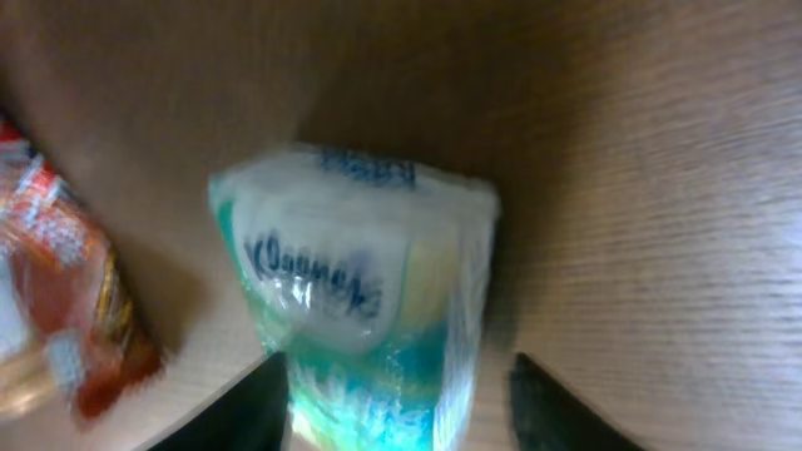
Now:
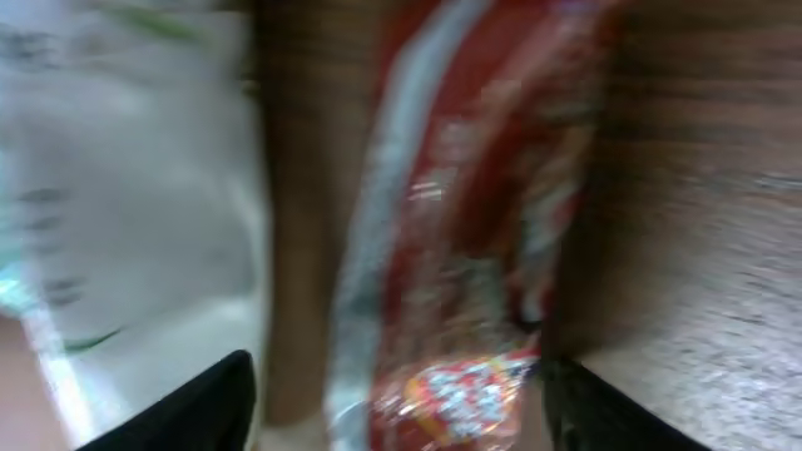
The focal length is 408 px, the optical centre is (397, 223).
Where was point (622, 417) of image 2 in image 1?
on the gripper
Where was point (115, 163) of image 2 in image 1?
out of view
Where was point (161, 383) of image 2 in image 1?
out of view
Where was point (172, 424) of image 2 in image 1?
on the gripper
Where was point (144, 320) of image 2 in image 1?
out of view
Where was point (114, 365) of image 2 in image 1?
out of view
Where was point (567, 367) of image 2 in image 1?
on the gripper
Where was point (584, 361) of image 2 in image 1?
on the gripper
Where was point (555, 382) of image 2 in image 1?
on the gripper
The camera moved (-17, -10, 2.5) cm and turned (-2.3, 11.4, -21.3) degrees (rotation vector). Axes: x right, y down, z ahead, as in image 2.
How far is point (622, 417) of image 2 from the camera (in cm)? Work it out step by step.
In image 1: it moves with the camera, so can't triangulate
Depth by eye: about 6.4 cm
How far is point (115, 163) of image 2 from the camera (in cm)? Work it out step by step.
In image 1: out of view, so can't triangulate
Depth by eye: about 8.0 cm
